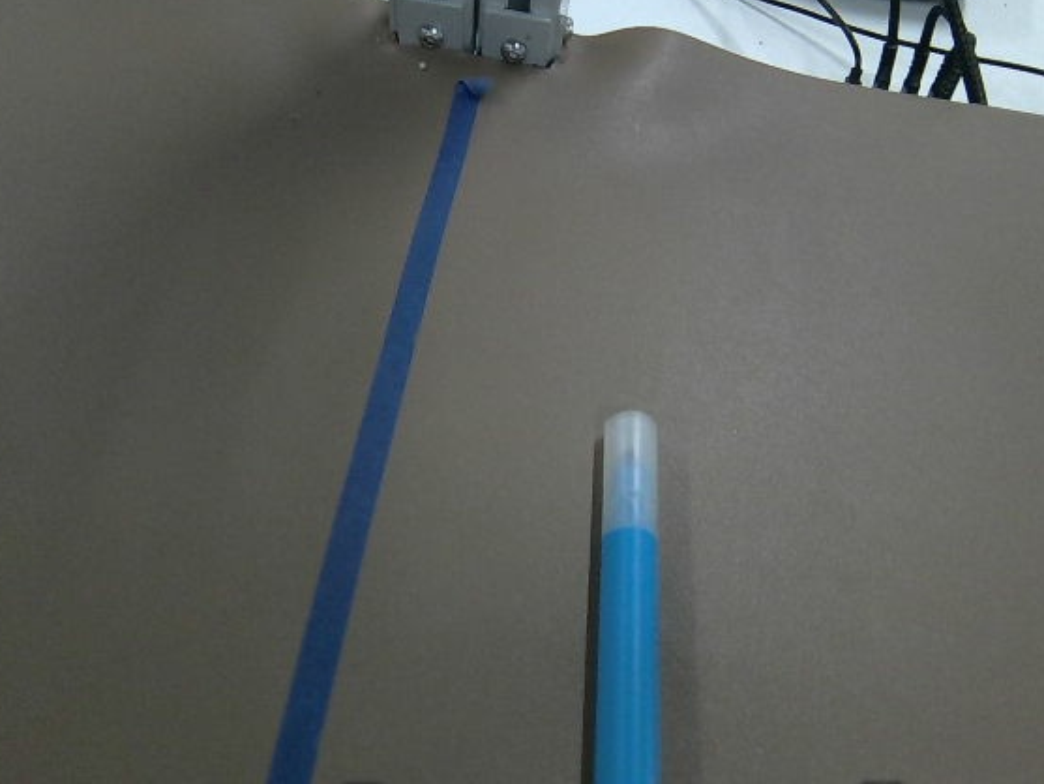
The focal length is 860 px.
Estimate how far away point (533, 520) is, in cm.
24.3
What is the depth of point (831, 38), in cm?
56.2
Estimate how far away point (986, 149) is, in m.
0.351
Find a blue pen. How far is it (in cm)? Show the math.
Pixel: (626, 681)
Edge pixels: (600, 597), (658, 597)
Size in pixels = 658 - 600 = 58 px
Real size ≈ 1.5 cm
Distance from the camera = focal length * real size / size in pixels = 860 * 1.5 / 58 = 22.2 cm
